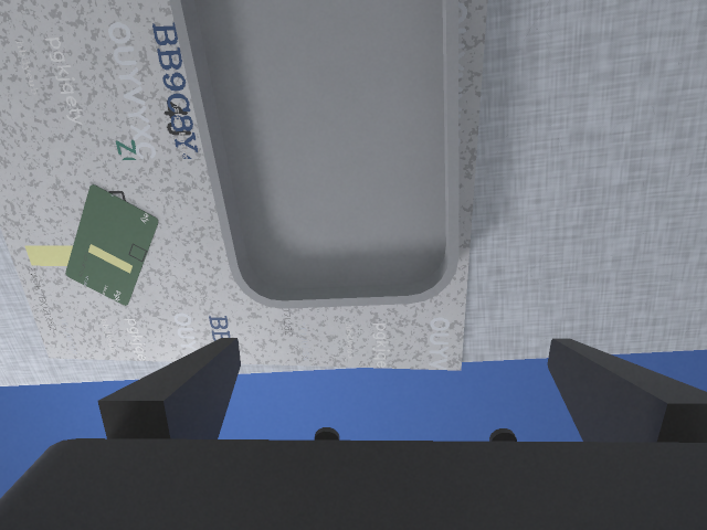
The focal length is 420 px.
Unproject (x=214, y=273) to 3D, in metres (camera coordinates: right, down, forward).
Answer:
(-0.107, 0.006, 0.327)

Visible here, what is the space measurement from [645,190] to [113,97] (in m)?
0.35

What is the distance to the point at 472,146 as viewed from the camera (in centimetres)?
27.2

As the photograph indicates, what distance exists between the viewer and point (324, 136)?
27.6cm

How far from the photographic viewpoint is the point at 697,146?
26.0 centimetres

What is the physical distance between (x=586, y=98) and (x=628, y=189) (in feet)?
0.22

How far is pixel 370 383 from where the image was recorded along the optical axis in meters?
1.09

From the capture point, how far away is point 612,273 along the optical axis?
0.30 metres

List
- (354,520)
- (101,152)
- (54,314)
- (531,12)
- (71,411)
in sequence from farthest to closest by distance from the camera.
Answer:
(71,411)
(54,314)
(101,152)
(531,12)
(354,520)

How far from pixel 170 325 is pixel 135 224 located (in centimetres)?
8.7

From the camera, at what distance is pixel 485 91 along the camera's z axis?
26.0cm

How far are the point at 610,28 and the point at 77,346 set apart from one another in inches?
17.90

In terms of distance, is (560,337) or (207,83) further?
(560,337)

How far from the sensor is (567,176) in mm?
274

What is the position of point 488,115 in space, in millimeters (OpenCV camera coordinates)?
(85, -94, 265)

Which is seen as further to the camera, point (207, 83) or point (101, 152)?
point (101, 152)

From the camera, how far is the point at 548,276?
0.30 m

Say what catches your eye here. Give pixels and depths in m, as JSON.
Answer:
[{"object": "card", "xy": [111, 245], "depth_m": 0.326}, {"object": "tray", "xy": [329, 144], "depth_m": 0.277}]
